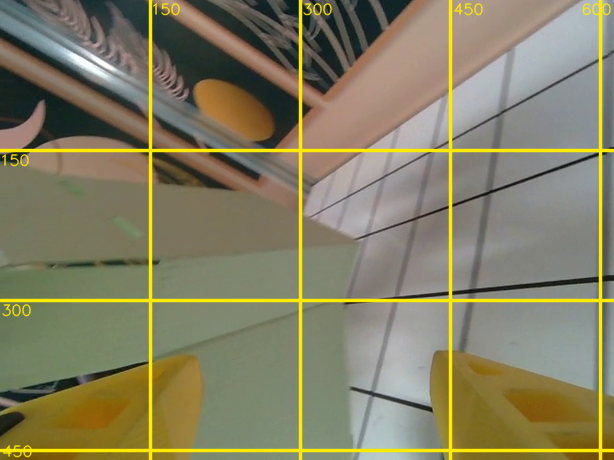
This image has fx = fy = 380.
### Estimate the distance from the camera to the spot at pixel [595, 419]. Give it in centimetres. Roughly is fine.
6

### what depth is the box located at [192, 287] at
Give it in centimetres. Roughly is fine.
14

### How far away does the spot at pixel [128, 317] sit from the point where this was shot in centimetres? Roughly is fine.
13

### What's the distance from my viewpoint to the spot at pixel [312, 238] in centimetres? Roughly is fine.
22

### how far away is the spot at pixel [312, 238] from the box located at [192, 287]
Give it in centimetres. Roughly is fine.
9

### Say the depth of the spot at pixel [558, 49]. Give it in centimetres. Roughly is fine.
36

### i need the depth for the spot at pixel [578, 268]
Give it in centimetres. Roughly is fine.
25

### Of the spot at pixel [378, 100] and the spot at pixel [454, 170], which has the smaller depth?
spot at pixel [454, 170]

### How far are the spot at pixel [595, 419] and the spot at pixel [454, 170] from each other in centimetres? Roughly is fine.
39

